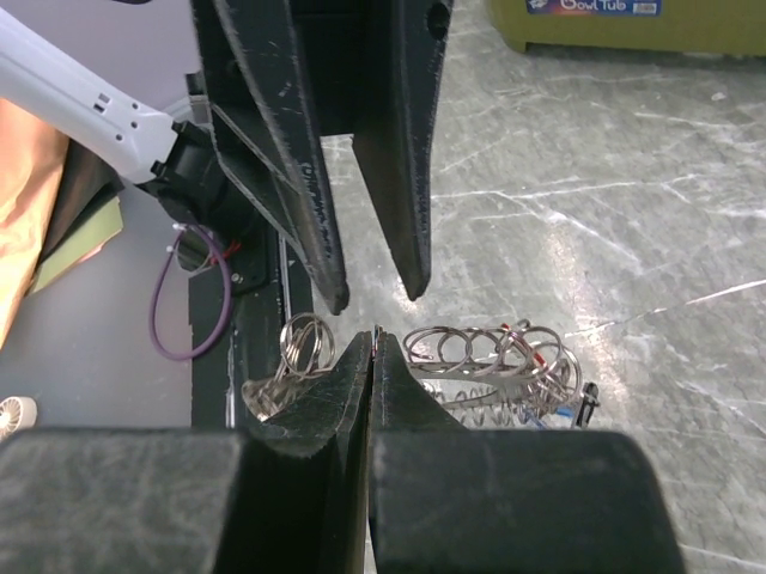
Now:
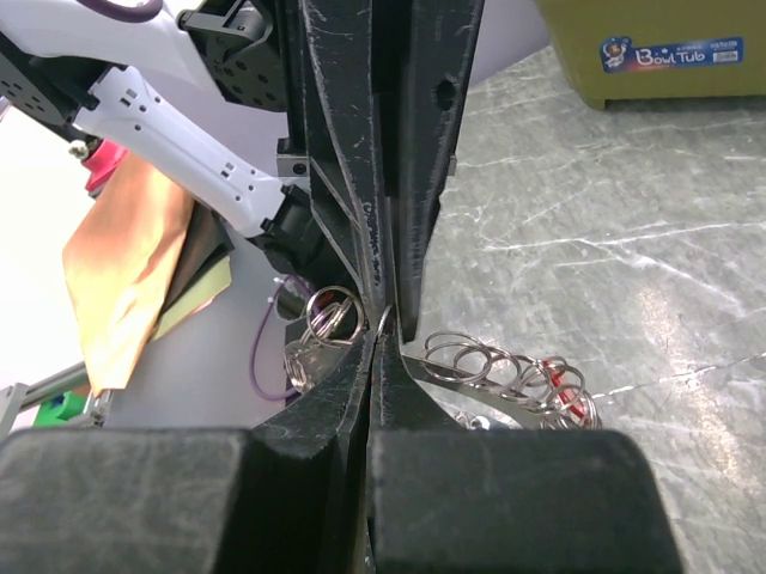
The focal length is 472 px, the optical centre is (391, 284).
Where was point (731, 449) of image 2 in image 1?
[623, 398]
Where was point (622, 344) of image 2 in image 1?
[533, 300]
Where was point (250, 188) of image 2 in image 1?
[133, 125]
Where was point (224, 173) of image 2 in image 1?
[98, 107]
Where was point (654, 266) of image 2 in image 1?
[565, 222]
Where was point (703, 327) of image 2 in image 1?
[605, 283]
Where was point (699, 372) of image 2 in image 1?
[600, 327]
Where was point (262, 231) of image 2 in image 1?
[154, 176]
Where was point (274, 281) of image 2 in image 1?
[173, 228]
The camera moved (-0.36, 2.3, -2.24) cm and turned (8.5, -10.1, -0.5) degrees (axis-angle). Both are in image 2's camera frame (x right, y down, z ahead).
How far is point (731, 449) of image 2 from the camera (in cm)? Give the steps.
In image 1: (623, 398)
Lens distortion: small
With the camera's turn undone = (623, 398) rotated by (-8.5, 10.1, 0.5) degrees = (753, 497)
Disparity in y = 497 - 449 = 48 px
Pixels from centre = 497 - 284 = 213 px
Depth = (focal length * move down - pixels from centre * move ahead) / disparity = (472 * 2.3 - 213 * (-2.24)) / 48 = (1085.6 - (-477.12)) / 48 = 1562.72 / 48 = 32.6 cm
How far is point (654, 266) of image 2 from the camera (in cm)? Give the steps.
In image 1: (565, 222)
Lens distortion: small
With the camera's turn undone = (565, 222) rotated by (-8.5, 10.1, 0.5) degrees = (666, 292)
Disparity in y = 292 - 266 = 26 px
Pixels from centre = 292 - 284 = 8 px
Depth = (focal length * move down - pixels from centre * move ahead) / disparity = (472 * 2.3 - 8 * (-2.24)) / 26 = (1085.6 - (-17.92)) / 26 = 1103.52 / 26 = 42.4 cm
